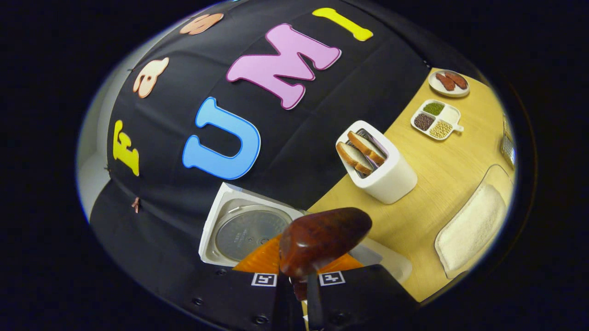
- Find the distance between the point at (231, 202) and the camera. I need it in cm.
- Approximately 24.4 cm
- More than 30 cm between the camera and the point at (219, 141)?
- Yes
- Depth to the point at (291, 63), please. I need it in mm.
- Approximately 383 mm
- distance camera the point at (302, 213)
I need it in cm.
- Approximately 32.5 cm
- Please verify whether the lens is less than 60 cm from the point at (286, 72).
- Yes
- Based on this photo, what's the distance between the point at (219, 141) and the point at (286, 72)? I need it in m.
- Approximately 0.370 m
